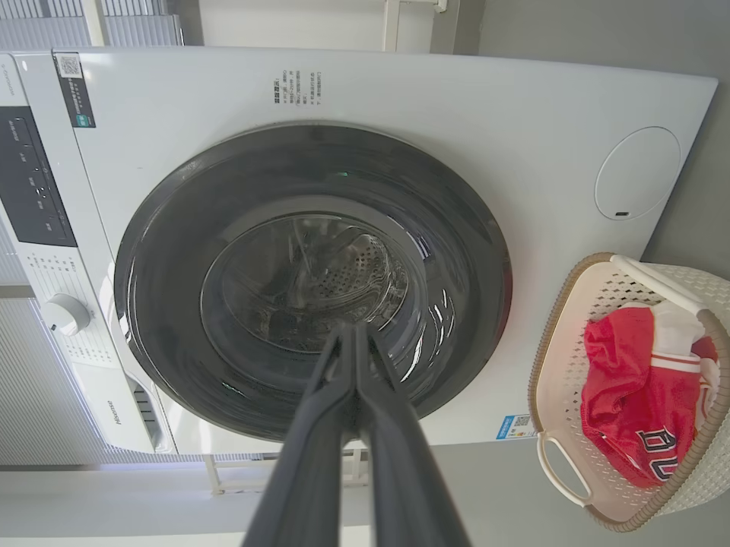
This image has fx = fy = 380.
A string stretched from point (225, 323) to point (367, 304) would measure 20.0 cm.
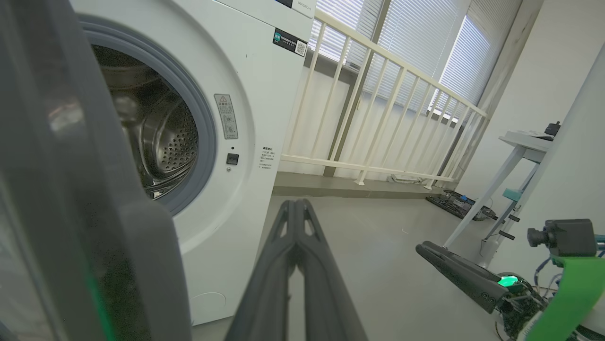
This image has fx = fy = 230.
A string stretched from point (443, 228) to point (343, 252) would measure 94.5 cm.
